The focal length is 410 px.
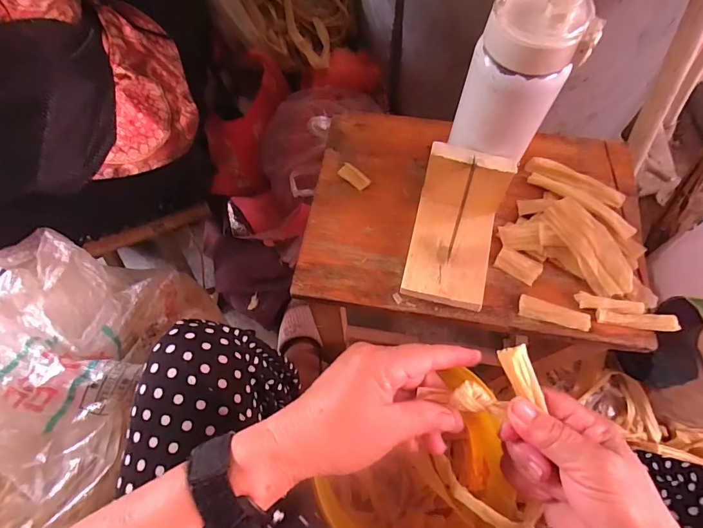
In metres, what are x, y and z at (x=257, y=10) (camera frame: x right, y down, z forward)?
(-0.170, -0.457, 0.749)

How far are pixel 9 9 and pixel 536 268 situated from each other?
1.862ft

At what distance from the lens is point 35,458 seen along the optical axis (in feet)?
1.50

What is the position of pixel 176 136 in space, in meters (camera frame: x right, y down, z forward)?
(-0.238, -0.173, 0.561)

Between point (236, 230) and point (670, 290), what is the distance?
0.67 m

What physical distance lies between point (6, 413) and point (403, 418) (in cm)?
45.7

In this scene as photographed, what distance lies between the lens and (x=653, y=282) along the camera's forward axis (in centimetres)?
60.5

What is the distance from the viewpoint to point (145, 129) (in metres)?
0.53

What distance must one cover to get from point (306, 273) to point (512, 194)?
0.24 meters

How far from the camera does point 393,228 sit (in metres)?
0.43

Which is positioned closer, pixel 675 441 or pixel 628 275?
pixel 628 275

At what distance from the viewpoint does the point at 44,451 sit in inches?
18.43

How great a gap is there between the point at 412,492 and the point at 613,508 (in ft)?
1.44

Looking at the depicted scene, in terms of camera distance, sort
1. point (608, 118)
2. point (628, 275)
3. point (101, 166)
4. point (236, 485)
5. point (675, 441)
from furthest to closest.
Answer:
point (675, 441) > point (608, 118) > point (101, 166) > point (628, 275) > point (236, 485)

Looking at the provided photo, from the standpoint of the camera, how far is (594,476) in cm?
23.4

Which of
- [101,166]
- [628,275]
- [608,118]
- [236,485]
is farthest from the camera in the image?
[608,118]

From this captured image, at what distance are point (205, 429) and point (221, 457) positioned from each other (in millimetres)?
89

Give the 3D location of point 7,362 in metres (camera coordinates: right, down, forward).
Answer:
(-0.399, 0.114, 0.481)

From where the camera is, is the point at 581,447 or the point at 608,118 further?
the point at 608,118

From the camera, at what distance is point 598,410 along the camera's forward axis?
2.210 feet

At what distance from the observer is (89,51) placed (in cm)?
45.2

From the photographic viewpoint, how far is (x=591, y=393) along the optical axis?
669mm
